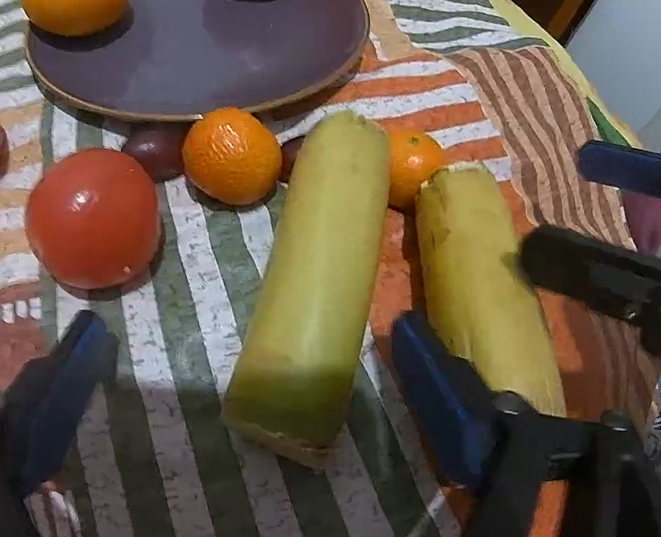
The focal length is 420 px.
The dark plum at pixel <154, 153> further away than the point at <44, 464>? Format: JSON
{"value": true}

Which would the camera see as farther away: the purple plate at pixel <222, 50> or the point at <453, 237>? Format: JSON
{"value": "purple plate at pixel <222, 50>"}

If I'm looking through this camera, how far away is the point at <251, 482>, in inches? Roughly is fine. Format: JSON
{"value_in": 4}

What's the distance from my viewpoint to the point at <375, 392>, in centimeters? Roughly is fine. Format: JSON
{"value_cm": 13}

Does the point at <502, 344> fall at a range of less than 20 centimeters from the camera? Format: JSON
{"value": true}

